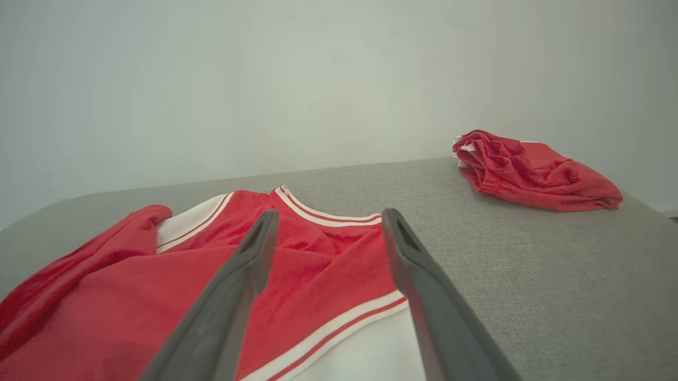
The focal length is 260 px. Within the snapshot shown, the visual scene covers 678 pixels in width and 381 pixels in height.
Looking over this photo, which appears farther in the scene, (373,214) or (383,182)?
(383,182)

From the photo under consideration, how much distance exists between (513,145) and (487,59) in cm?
31.3

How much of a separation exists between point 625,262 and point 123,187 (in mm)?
954

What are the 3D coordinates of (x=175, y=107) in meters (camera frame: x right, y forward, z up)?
(-0.364, 0.576, 0.183)

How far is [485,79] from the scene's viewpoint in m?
0.52

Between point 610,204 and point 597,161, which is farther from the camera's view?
point 597,161

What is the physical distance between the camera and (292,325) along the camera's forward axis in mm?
194

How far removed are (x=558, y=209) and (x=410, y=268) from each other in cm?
29.2

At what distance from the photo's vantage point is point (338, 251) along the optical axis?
245 mm

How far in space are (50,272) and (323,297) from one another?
0.27 metres

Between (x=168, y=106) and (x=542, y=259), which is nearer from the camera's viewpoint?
(x=542, y=259)

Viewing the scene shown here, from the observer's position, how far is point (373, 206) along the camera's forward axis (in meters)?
0.32

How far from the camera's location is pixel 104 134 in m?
0.62

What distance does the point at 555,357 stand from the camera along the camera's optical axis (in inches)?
6.20

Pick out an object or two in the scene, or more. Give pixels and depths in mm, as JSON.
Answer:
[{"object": "garment", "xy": [159, 296], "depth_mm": 198}]

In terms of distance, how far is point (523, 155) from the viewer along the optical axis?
269 mm

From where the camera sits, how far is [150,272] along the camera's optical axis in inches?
8.17

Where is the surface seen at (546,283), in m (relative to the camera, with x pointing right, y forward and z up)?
(0.168, 0.203, -0.077)
